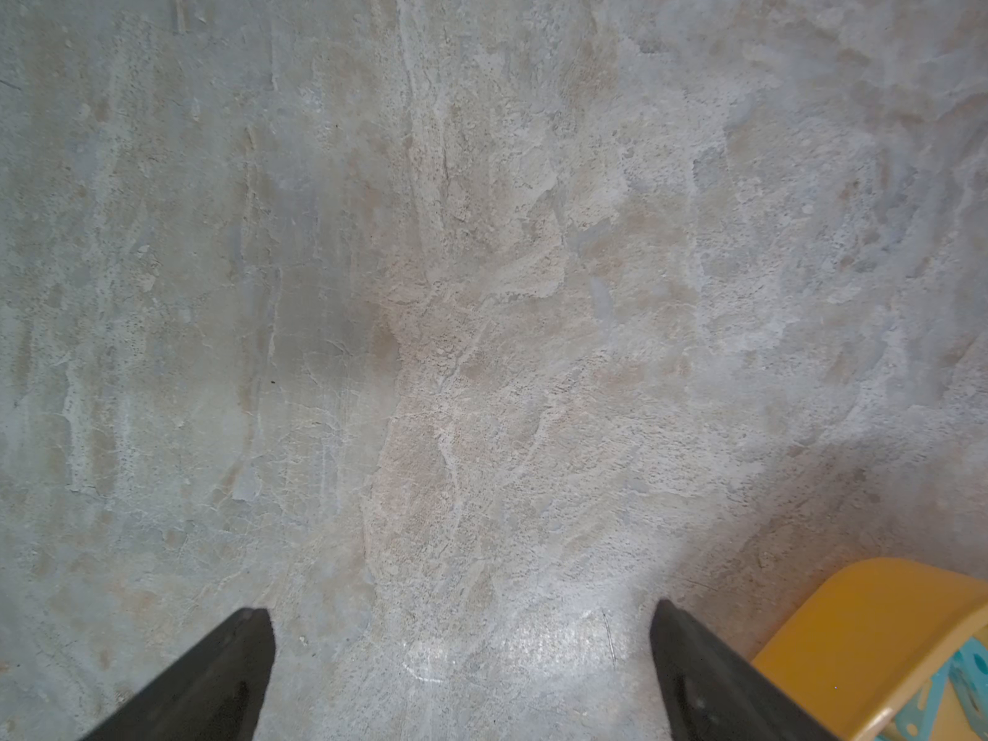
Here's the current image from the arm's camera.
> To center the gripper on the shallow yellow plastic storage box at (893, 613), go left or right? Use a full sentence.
To bring the tool in line with the shallow yellow plastic storage box at (893, 613), nudge it right.
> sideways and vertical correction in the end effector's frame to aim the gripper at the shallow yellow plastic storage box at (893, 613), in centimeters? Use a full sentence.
The in-plane displacement from the gripper axis to the shallow yellow plastic storage box at (893, 613) amounts to 16.6 centimeters right and 5.8 centimeters down.
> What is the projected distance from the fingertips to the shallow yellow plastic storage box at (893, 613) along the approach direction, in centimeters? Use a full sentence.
The axial distance from the jaws to the shallow yellow plastic storage box at (893, 613) is 4.3 centimeters.
